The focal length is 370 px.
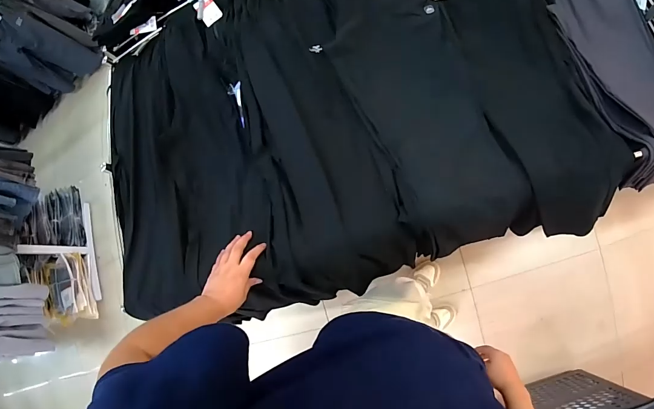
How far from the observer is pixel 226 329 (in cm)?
33.6

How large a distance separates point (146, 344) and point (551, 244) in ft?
4.739

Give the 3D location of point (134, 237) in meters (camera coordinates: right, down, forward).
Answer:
(-0.466, 0.063, 0.807)

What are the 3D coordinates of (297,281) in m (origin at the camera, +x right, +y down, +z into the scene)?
(-0.058, 0.143, 0.687)

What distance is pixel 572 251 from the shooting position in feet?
4.178

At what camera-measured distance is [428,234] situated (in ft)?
2.081

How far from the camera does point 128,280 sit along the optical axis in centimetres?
79.4

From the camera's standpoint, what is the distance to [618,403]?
2.396 ft

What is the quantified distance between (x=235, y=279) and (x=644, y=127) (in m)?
0.891

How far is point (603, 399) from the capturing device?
796mm

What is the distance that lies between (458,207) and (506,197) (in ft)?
0.298

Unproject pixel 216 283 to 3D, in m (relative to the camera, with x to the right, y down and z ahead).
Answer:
(-0.200, 0.134, 0.637)

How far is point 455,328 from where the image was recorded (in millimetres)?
1334

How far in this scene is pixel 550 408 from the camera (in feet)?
2.933

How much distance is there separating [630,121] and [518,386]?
2.031 ft

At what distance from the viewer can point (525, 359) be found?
1303 mm
